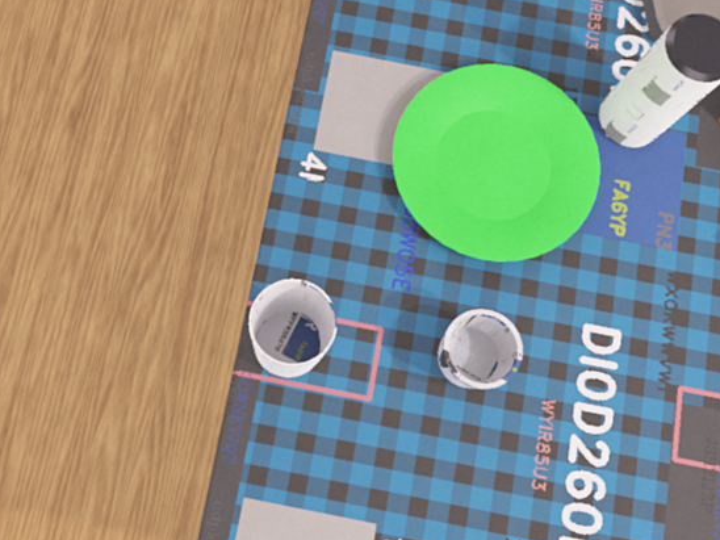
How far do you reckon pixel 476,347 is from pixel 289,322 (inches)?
6
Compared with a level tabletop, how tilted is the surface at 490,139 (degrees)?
0
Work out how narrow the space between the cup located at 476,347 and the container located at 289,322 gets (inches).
3
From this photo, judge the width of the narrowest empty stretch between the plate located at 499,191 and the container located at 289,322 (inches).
5
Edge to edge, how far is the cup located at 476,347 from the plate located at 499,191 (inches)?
2
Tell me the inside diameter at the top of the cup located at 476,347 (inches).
2
